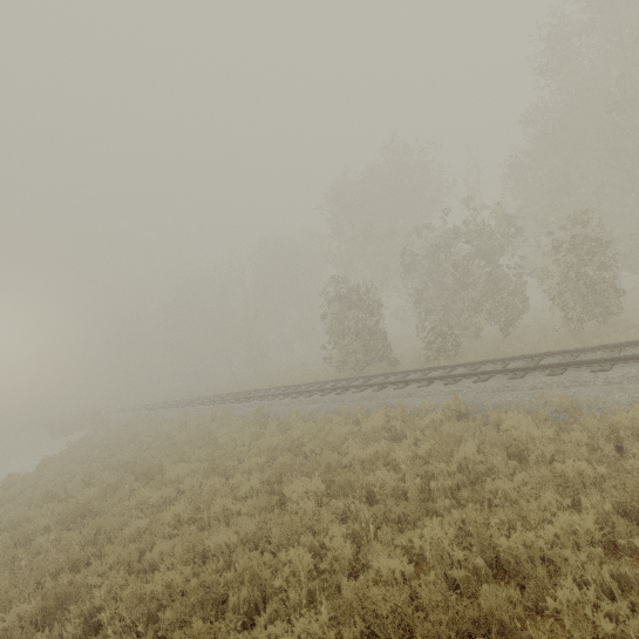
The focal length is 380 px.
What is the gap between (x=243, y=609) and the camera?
5063 millimetres

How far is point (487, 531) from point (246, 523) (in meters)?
4.05

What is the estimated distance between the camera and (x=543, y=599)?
3964 mm

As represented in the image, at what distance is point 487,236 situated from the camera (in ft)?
57.6

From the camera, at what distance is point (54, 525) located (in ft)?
33.8

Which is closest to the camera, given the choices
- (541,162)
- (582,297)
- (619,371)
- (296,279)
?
(619,371)

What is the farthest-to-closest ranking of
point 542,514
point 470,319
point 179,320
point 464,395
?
1. point 179,320
2. point 470,319
3. point 464,395
4. point 542,514

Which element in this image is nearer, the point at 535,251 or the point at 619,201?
the point at 619,201

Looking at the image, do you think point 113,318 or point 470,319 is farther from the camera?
point 113,318

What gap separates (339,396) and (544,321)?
516 inches

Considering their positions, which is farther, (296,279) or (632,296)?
(296,279)

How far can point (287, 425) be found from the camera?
1355 centimetres

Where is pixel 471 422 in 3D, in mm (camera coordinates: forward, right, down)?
(9289, 3776, 2530)

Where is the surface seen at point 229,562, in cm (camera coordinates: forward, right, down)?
(642, -149, 401)

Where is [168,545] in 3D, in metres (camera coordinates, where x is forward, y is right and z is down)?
(6.86, -2.67, 3.99)

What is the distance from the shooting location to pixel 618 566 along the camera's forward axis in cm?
404

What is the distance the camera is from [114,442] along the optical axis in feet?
66.7

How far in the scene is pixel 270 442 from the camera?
1161cm

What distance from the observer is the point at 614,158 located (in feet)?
46.2

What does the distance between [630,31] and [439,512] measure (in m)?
22.9

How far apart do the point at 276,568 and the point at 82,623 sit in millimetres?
3009

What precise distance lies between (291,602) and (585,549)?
348cm
